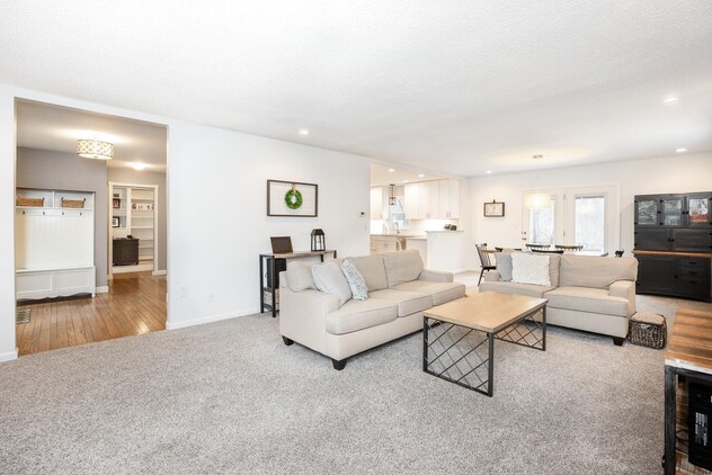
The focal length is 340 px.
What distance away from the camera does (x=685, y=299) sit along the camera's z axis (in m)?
5.49

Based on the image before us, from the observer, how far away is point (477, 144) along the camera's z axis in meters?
5.23

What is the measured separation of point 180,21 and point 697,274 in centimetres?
753

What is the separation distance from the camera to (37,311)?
4.84m

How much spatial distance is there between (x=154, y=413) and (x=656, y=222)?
7.49 meters

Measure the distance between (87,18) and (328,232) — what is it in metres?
3.98

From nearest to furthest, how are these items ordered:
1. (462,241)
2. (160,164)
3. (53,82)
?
(53,82) → (160,164) → (462,241)

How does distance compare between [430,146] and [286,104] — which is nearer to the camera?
[286,104]

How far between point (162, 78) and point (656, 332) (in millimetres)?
5152

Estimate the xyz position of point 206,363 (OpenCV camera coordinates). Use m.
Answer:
(-1.34, 1.13, 3.04)

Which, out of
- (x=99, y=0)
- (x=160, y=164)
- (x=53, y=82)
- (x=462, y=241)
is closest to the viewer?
(x=99, y=0)

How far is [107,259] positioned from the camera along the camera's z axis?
665 cm

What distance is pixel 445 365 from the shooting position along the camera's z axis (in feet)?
9.68

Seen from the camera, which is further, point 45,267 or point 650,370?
point 45,267

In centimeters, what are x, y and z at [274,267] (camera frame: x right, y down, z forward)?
(-109, 40, 453)

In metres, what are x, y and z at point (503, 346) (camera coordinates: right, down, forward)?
(1.48, 1.09, 3.40)

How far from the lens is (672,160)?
6.00 meters

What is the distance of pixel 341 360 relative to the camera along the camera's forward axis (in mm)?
2889

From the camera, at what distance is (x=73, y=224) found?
235 inches

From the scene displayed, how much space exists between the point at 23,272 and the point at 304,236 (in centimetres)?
434

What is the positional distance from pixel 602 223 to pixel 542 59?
18.5 feet

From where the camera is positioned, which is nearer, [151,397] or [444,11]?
[444,11]

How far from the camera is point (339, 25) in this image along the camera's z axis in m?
2.10
